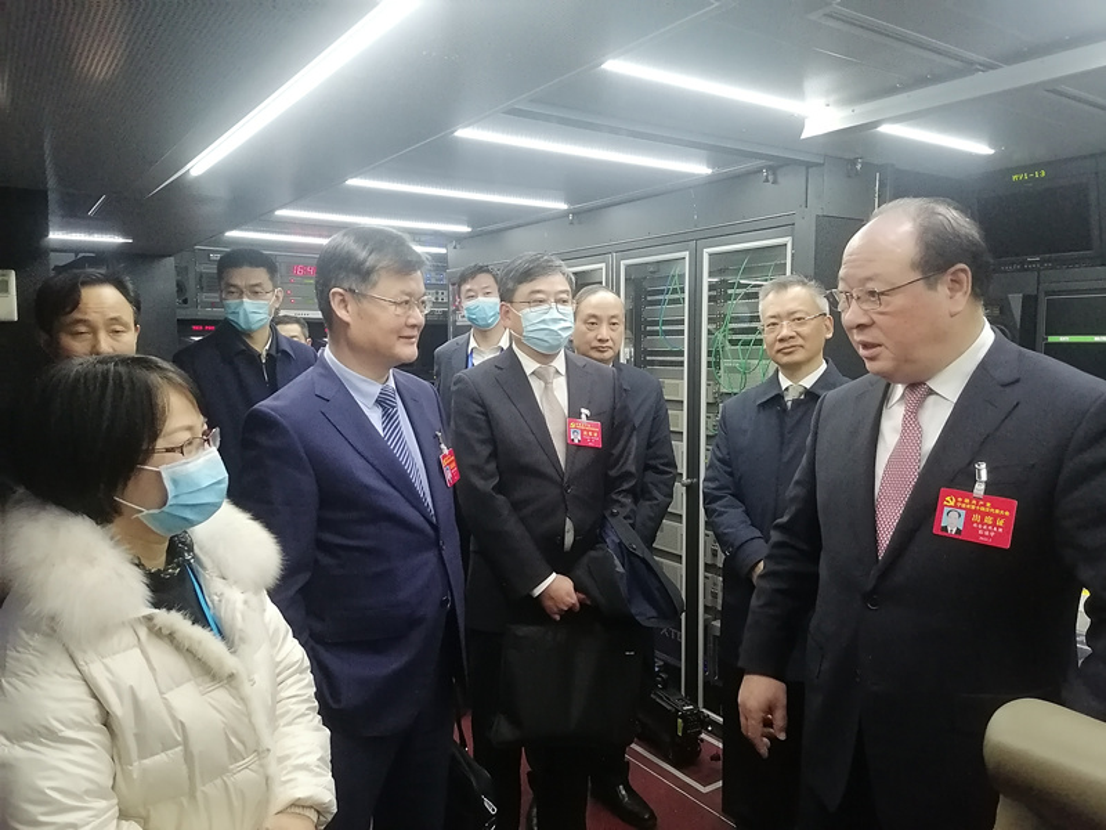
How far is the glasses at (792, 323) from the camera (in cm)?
223.5
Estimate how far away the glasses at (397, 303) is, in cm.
160.0
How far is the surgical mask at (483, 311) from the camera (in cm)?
288.0
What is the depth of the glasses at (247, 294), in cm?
257.5
